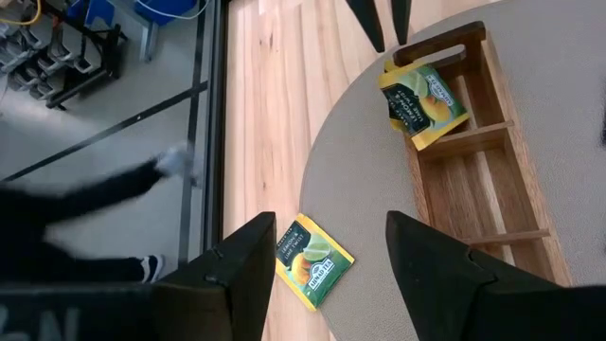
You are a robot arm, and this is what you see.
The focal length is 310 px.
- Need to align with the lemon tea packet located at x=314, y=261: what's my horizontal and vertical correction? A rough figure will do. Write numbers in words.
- left by zero inches, down by five inches
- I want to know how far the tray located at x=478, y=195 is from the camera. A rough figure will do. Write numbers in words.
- ten inches
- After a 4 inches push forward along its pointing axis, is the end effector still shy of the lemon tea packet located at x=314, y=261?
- yes
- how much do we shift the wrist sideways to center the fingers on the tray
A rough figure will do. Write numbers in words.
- right by five inches
